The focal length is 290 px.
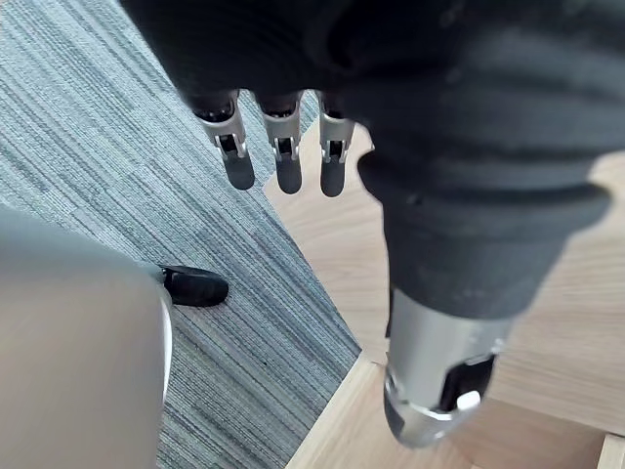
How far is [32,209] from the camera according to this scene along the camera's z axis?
0.471 metres

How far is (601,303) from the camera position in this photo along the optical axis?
0.232 m

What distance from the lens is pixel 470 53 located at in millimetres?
39

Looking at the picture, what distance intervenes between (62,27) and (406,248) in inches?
30.92

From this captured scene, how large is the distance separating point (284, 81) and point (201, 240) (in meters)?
0.562

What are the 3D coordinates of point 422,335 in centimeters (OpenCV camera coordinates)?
(2.0, 1.9, 6.0)

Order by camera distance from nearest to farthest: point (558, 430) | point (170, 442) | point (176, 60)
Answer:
point (176, 60) < point (558, 430) < point (170, 442)

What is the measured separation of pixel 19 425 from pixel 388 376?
5.70 inches

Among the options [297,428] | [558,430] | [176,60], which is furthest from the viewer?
[297,428]

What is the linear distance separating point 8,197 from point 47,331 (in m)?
0.496

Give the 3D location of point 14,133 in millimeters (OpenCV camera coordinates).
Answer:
(-498, -177, 474)

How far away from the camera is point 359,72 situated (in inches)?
1.95

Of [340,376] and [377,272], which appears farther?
[340,376]

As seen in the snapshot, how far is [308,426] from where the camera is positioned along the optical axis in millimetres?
607

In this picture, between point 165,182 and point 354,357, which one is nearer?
point 165,182

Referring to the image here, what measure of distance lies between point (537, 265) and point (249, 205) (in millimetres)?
623

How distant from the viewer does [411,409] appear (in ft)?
0.236

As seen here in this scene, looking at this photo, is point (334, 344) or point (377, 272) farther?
point (334, 344)

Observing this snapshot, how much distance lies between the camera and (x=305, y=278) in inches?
26.06

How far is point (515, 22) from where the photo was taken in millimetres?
36

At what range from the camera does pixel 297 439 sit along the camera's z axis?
1.948 feet

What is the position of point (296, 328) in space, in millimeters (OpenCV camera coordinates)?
(-53, 184, 632)

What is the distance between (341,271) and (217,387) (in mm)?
314
